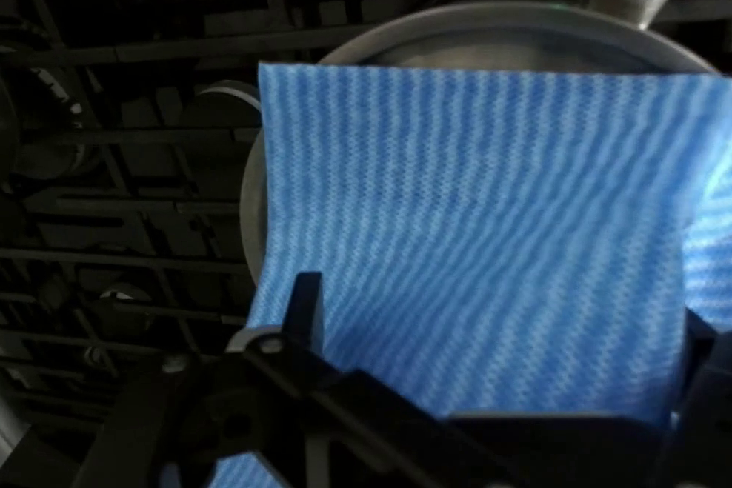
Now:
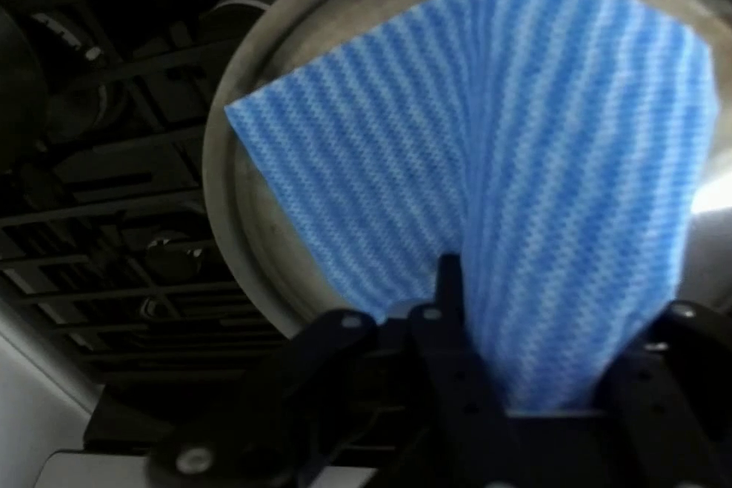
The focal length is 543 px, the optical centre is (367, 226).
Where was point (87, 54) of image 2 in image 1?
[72, 108]
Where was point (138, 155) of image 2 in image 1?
[103, 212]
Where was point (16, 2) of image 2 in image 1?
[6, 53]
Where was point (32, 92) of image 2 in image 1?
[1, 141]
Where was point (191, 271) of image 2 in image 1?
[138, 332]
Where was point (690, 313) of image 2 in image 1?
moved
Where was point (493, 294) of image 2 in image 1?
moved
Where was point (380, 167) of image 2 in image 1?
hidden
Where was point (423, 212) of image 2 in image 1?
hidden
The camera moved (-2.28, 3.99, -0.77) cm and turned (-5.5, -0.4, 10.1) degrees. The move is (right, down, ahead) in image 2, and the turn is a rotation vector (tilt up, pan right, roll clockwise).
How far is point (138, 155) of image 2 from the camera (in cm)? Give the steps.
Match in image 1: (103, 212)
Lens distortion: small
Corrected for the turn = (103, 212) rotated by (5.5, 0.4, -10.1) degrees = (104, 206)
Disparity in y = 206 − 155 = 51 px
Pixels from centre = 206 − 226 = -20 px
Depth = (focal length × move down − pixels from centre × move ahead) ÷ disparity = (543 × 3.99 − (-20) × (-0.77)) ÷ 51 = (2166.57 − 15.4) ÷ 51 = 2151.17 ÷ 51 = 42.2 cm
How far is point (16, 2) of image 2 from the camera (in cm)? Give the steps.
Match in image 1: (6, 53)
Lens distortion: small
Corrected for the turn = (6, 53) rotated by (5.5, 0.4, -10.1) degrees = (-29, 63)
Disparity in y = 63 − 2 = 61 px
Pixels from centre = 63 − 226 = -163 px
Depth = (focal length × move down − pixels from centre × move ahead) ÷ disparity = (543 × 3.99 − (-163) × (-0.77)) ÷ 61 = (2166.57 − 125.51) ÷ 61 = 2041.06 ÷ 61 = 33.5 cm
